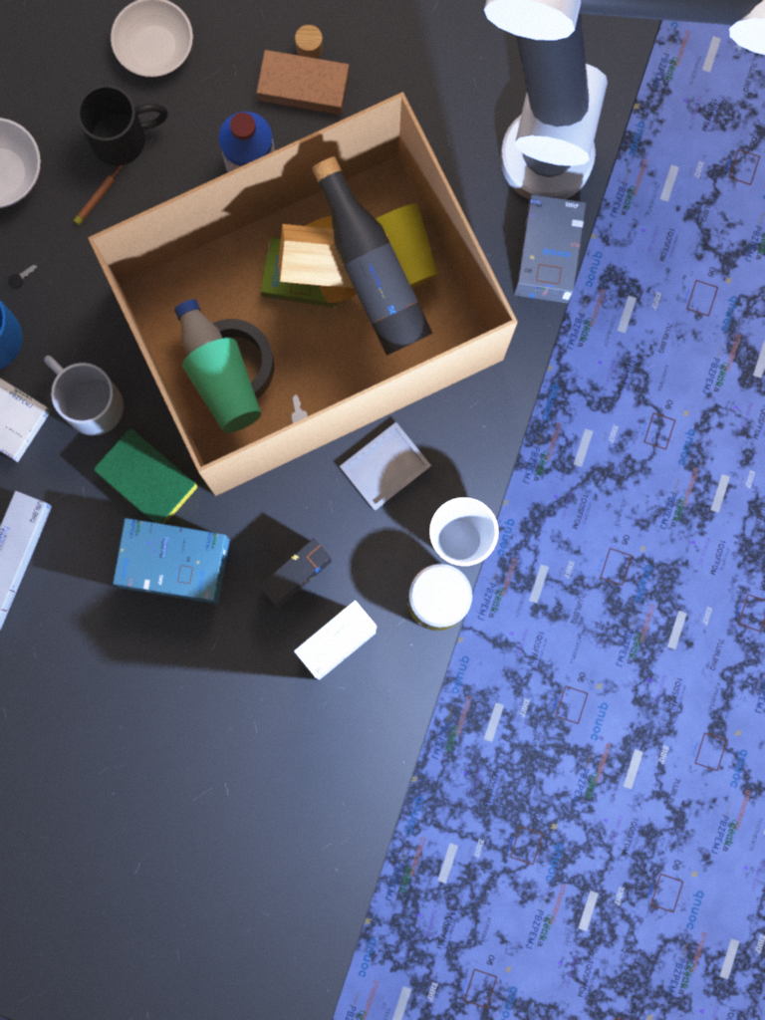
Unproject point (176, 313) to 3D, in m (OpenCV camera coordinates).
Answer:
(-0.251, -0.240, 2.161)

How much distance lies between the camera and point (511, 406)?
2231 millimetres

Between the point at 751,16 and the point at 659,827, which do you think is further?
the point at 659,827

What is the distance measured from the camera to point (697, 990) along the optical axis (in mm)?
2878

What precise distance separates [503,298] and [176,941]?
0.868 meters

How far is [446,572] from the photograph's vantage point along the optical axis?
2.097 meters

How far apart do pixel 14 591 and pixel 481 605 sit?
0.981m

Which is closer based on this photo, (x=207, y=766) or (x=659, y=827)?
(x=207, y=766)

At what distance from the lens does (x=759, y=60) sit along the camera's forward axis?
10.032 feet

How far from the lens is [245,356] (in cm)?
223.3

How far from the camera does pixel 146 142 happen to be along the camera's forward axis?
7.438 ft

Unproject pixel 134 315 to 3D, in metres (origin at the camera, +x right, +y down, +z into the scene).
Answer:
(-0.312, -0.246, 2.238)

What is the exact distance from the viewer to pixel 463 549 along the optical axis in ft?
7.239

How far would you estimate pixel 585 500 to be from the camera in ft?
9.738

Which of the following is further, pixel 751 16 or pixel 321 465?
pixel 321 465

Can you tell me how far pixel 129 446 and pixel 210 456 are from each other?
0.102 m

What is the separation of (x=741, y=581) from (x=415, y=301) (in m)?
1.129
